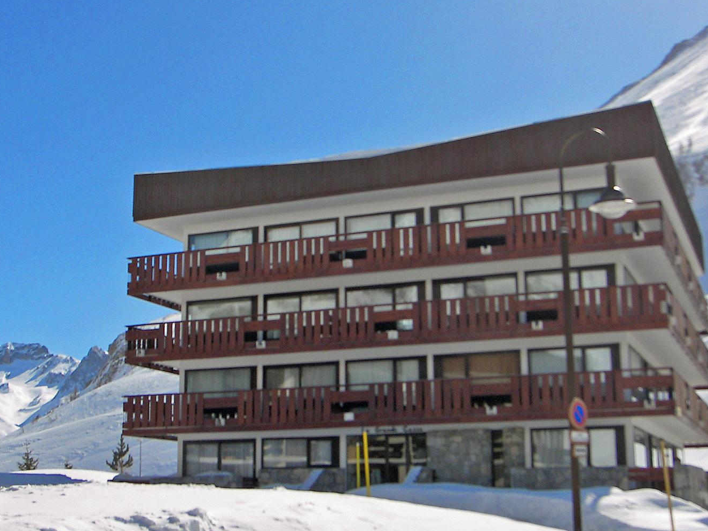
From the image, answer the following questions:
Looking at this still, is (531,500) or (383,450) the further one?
(383,450)

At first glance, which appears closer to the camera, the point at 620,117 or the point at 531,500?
the point at 531,500

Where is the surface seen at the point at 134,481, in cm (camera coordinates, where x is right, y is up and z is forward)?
(-697, -683, 3411)

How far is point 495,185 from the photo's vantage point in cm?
3541

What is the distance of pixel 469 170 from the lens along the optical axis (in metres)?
34.8

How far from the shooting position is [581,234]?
1292 inches

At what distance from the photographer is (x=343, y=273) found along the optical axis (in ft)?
118

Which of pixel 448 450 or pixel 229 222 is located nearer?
pixel 448 450

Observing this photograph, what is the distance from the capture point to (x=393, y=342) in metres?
34.9

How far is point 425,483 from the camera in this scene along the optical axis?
31816 mm

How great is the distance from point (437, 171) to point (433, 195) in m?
1.67

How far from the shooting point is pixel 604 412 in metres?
31.3

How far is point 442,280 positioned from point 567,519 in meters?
12.8

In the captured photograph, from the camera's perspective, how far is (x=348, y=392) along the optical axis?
115ft

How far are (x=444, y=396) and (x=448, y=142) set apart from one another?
8208mm

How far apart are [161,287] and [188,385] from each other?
376 cm

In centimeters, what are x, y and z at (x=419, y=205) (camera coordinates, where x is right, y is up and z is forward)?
(223, 203, 3689)

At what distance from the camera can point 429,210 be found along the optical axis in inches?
1447

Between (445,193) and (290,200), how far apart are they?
5417mm

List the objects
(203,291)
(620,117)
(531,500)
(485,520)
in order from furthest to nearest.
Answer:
(203,291), (620,117), (531,500), (485,520)

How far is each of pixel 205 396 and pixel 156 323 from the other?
3.43 m

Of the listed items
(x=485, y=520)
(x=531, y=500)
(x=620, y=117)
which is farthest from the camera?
(x=620, y=117)

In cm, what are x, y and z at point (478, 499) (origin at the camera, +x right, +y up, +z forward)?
(294, -553, 2591)
